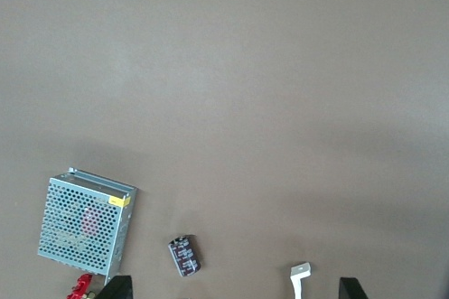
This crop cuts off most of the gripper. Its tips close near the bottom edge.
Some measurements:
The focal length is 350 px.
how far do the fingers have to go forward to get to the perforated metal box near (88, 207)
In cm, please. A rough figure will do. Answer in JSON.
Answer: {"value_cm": 28}
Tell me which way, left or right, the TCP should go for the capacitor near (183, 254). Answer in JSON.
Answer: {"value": "left"}
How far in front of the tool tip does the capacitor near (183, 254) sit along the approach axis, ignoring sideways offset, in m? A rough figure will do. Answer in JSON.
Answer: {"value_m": 0.28}
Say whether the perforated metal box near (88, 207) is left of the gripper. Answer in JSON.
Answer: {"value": true}
